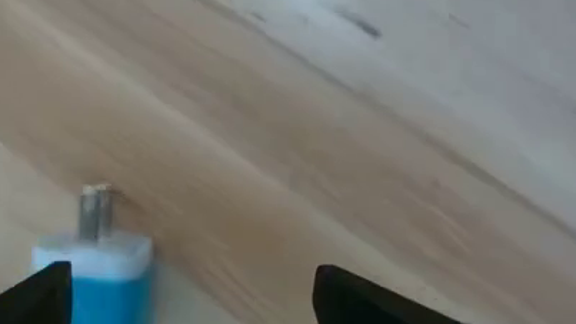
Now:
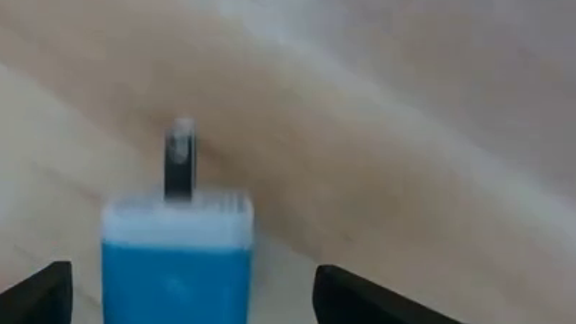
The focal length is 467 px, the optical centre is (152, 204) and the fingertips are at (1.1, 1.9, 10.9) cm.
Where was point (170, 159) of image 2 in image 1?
[83, 211]
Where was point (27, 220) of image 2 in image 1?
out of view
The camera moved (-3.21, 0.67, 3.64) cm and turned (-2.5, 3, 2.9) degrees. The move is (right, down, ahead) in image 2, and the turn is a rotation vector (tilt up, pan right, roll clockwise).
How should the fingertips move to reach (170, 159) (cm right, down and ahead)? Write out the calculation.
In image 1: (83, 211)
Lens distortion: small
Without the rotation = (83, 211) rotated by (2.5, -3, -2.9) degrees = (58, 195)
Shift in x = 58 − 170 = -112 px
Pixels from centre = 58 − 152 = -94 px
Depth = (focal length × move right − pixels from centre × move ahead) ÷ shift = (467 × (-3.21) − (-94) × 3.64) ÷ (-112) = (-1499.07 − (-342.16)) ÷ (-112) = -1156.91 ÷ (-112) = 10.3 cm
Right of the camera = (x − centre x) × depth ÷ focal length = (170 − 152) × 10.3 ÷ 467 = 0.4 cm
Down from the camera = (y − centre y) × depth ÷ focal length = (159 − 204) × 10.3 ÷ 467 = -1.0 cm
From the fingertips = (right, down, depth) − fingertips = (0.4, -1.0, 10.3) − (1.1, 1.9, 10.9) = (-0.7, -2.9, -0.6) cm
Would closing now pinch that exact spot? no
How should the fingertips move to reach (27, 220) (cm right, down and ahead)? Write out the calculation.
In image 1: out of view, so can't triangulate
Estimated depth ≈ 13.8 cm
Right of the camera = (x − centre x) × depth ÷ focal length = (27 − 152) × 13.8 ÷ 467 = -3.7 cm
Down from the camera = (y − centre y) × depth ÷ focal length = (220 − 204) × 13.8 ÷ 467 = 0.5 cm
From the fingertips = (right, down, depth) − fingertips = (-3.7, 0.5, 13.8) − (1.1, 1.9, 10.9) = (-4.8, -1.4, 2.9) cm
Would closing now pinch that exact spot? no
